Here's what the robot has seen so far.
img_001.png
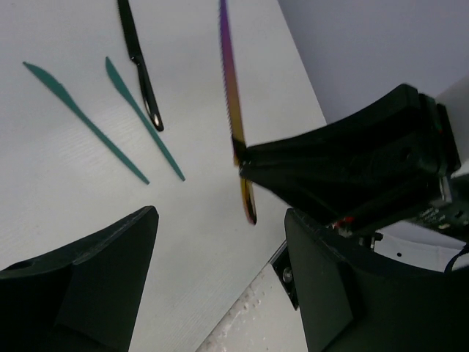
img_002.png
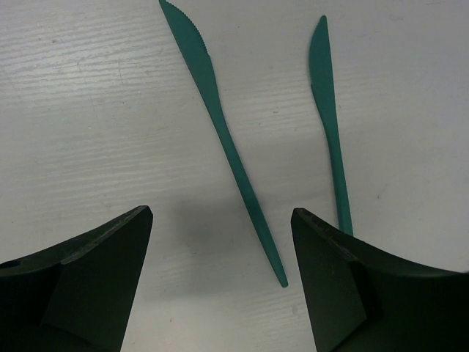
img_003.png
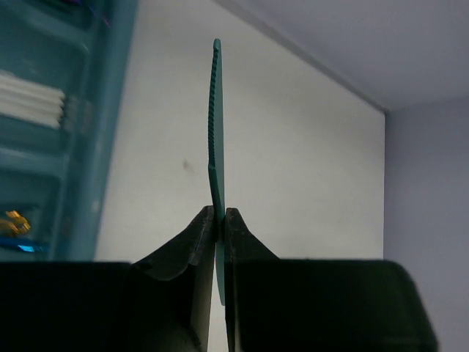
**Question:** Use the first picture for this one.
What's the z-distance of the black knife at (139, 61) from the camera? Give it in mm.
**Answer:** 381

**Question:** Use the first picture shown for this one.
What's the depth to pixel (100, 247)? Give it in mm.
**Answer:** 90

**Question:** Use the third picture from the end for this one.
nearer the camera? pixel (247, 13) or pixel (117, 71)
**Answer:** pixel (117, 71)

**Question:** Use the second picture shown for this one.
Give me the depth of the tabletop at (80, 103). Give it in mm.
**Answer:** 160

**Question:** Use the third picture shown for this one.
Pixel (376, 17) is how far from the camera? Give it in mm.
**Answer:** 478

